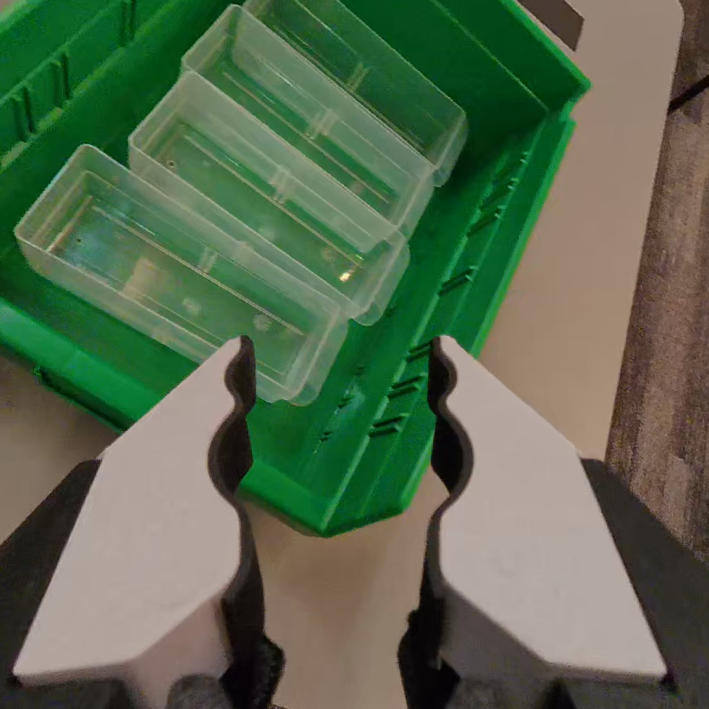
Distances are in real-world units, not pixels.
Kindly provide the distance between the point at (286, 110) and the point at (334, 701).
The straight-line distance between the point at (286, 110) and the point at (334, 701) is 34.4 centimeters.
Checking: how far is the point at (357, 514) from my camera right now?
The point at (357, 514) lies at roughly 22.6 centimeters from the camera.
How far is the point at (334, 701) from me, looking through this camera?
The estimated depth of the point at (334, 701) from the camera is 27.2 centimeters.
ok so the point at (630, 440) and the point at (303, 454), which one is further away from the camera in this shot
In terms of distance to the camera, between the point at (630, 440) and the point at (303, 454) the larger belongs to the point at (630, 440).
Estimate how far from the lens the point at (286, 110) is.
Along the camera's viewing axis, the point at (286, 110) is 35.5 centimeters out.
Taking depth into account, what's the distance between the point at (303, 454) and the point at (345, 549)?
The distance from the point at (303, 454) to the point at (345, 549) is 5.8 centimeters.
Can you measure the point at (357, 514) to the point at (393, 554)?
Going straight from the point at (357, 514) to the point at (393, 554) covers 9.8 centimeters.
